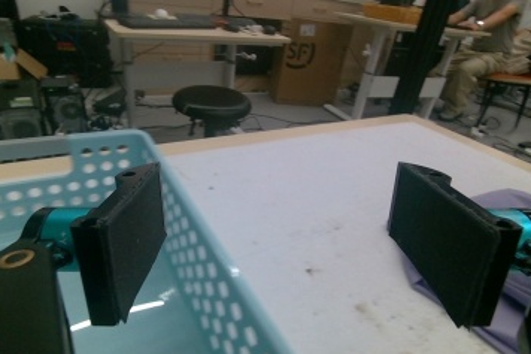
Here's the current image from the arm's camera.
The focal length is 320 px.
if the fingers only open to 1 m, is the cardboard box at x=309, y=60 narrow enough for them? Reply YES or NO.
YES.
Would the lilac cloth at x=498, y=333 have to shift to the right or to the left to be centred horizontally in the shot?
Left.
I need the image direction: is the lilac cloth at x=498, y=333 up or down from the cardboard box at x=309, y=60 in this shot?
Down.
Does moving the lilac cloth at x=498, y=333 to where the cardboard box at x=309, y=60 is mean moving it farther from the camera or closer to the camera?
Farther.
